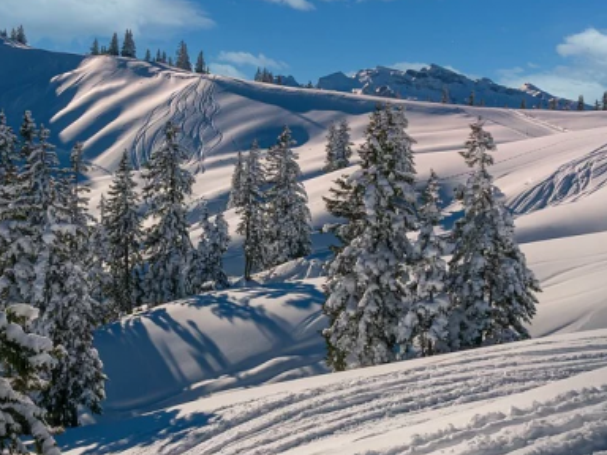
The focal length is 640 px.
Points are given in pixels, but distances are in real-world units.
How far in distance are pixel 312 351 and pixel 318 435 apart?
25502 millimetres

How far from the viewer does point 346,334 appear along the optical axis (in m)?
26.0

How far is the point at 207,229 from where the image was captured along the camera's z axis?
53857 millimetres

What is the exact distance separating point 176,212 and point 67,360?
72.7 feet

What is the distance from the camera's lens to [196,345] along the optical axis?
118 feet

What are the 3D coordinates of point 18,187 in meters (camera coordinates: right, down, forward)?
(-10.63, -1.51, 22.94)

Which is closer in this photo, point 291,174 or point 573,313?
point 573,313

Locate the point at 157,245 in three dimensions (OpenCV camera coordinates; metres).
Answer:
(-11.05, 1.37, 47.42)

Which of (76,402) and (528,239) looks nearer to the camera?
(76,402)

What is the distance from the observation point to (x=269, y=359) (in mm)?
35469

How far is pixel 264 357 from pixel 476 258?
14371 millimetres

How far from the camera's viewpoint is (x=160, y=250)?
47.2m

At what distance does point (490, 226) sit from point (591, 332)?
30.7ft

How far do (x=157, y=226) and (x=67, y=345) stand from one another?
73.8 feet

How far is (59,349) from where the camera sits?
300 inches

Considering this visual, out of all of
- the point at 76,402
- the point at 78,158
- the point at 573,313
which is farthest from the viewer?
the point at 78,158

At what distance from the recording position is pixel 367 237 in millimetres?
25222

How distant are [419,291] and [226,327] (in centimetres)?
1533

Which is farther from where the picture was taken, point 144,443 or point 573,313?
point 573,313

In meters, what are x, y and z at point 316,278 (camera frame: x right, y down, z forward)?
(0.89, 3.66, 45.78)

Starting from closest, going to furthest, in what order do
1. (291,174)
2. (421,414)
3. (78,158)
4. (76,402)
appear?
(421,414) < (76,402) < (78,158) < (291,174)

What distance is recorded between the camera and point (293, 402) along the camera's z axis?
46.3 feet

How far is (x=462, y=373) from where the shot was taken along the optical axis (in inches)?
540
